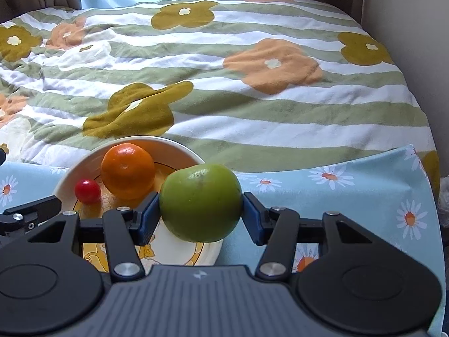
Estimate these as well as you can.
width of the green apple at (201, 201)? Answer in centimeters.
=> 4.3 centimeters
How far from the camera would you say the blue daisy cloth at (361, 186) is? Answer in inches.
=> 9.9 inches
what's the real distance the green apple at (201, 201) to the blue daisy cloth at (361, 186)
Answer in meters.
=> 0.241 meters
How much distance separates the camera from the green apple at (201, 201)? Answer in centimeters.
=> 11.8 centimeters
